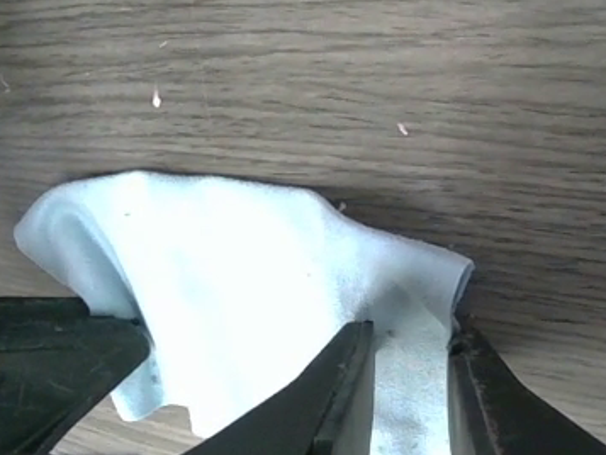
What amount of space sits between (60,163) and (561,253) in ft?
0.425

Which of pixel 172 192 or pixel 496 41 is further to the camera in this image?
pixel 172 192

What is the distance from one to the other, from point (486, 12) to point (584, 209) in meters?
0.037

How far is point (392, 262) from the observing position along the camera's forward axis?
14.5cm

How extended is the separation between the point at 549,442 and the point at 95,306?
0.473ft

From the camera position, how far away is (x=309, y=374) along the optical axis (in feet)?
0.376

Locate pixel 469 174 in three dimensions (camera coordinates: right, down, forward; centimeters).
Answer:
(3.0, -1.0, 13.1)

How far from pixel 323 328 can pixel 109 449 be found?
0.115 m

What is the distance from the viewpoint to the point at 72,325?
0.190 m

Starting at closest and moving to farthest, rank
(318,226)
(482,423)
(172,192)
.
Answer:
(482,423)
(318,226)
(172,192)

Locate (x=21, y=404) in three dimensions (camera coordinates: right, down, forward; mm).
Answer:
(-65, 42, 184)

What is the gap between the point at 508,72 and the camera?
0.119 m

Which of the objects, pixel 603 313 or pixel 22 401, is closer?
pixel 603 313

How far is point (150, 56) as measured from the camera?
6.48 inches

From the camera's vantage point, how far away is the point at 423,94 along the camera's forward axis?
0.426 ft

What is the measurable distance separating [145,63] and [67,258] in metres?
0.060

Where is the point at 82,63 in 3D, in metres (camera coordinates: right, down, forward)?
(-0.049, -0.037, 0.178)

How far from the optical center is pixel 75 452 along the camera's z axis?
0.259 m

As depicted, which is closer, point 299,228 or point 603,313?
point 603,313

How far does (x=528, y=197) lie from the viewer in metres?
0.126

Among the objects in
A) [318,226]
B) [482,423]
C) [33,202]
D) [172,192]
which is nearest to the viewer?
[482,423]

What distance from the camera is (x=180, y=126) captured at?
16.8 centimetres

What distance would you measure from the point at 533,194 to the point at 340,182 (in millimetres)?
40
